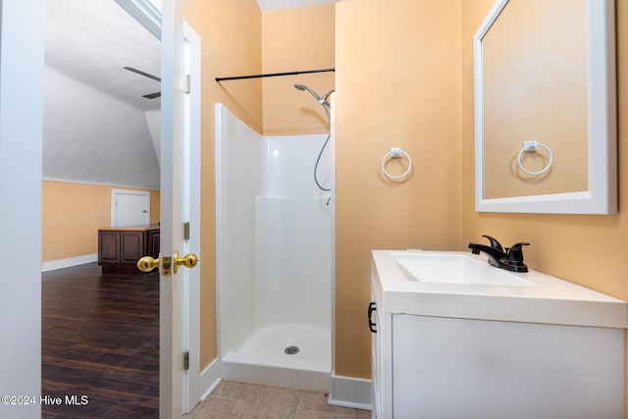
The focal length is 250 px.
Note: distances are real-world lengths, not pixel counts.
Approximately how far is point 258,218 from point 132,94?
3387 mm

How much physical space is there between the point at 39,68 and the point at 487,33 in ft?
5.43

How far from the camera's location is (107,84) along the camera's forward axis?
3539mm

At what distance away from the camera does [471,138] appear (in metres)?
1.29

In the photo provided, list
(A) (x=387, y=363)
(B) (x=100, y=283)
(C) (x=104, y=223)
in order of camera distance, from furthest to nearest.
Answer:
(C) (x=104, y=223), (B) (x=100, y=283), (A) (x=387, y=363)

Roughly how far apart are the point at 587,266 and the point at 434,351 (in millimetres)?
456

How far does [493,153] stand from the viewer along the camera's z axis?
1.11m

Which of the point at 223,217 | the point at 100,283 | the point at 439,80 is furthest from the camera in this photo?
the point at 100,283

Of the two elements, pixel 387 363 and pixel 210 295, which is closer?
pixel 387 363

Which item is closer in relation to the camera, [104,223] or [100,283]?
[100,283]

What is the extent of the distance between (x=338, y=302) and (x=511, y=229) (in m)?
0.96

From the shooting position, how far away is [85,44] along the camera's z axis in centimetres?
262

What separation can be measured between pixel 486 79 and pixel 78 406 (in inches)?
112

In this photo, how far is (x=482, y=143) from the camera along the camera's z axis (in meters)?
1.19

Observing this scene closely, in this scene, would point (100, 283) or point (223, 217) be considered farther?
point (100, 283)

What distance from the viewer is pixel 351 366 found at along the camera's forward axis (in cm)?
149

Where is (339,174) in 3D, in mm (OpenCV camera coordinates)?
(153, -216, 1517)

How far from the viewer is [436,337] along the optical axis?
1.92 feet

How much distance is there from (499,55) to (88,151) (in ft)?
19.2

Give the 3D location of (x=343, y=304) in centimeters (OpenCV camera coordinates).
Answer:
(18, 58, 151)

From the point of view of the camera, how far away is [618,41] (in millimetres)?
565

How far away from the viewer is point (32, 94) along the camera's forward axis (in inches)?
26.1

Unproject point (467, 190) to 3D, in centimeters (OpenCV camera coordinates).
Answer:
(83, -10, 134)
